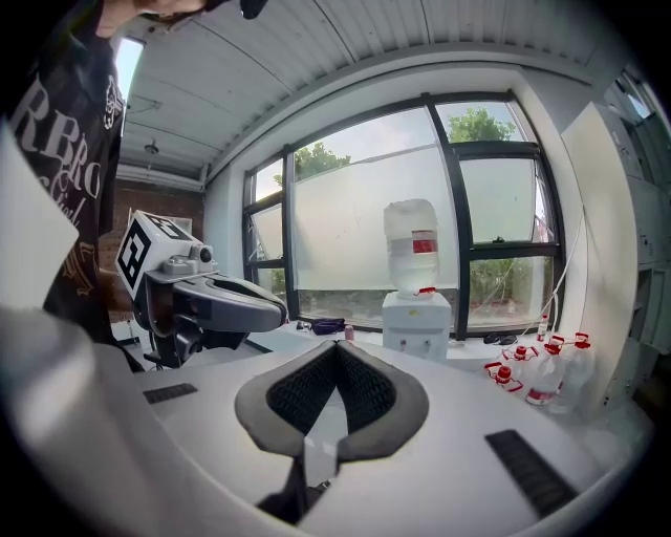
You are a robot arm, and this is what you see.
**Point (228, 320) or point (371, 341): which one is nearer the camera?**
point (228, 320)

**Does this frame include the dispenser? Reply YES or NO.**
YES.

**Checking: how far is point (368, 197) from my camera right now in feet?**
4.6

